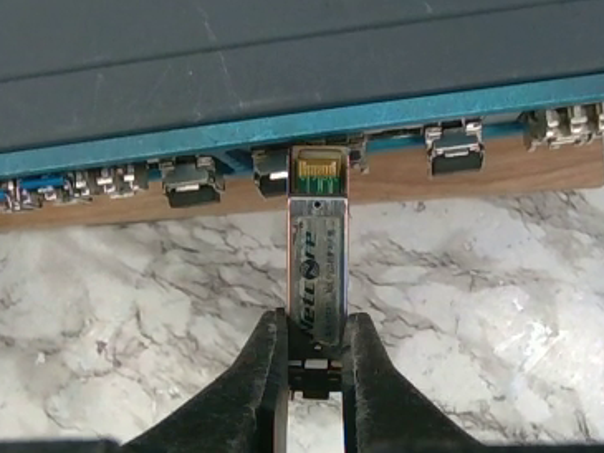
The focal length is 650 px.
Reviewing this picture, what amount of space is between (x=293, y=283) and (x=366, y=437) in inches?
2.92

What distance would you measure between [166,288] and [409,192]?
18.3 centimetres

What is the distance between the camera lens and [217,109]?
0.139 meters

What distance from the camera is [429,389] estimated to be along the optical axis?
426 mm

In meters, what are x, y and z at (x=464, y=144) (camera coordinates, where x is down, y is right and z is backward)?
(-0.020, 0.039, -0.153)

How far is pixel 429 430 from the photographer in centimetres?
8.0

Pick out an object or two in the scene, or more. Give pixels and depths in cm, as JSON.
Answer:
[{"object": "slim silver plug", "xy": [320, 258], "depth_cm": 14.8}]

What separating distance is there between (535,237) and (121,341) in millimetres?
295

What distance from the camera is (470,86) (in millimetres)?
132

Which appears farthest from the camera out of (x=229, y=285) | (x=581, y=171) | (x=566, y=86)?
(x=229, y=285)

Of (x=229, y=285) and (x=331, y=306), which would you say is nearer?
(x=331, y=306)

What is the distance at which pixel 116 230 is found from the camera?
1.557ft

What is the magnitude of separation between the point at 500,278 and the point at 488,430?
101 millimetres

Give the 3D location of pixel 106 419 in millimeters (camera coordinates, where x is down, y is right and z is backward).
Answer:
(136, -137, -464)

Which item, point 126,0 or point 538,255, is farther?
point 538,255

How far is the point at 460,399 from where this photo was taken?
16.60 inches

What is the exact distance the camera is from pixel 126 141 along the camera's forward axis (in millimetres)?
142

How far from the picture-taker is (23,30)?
0.479 feet
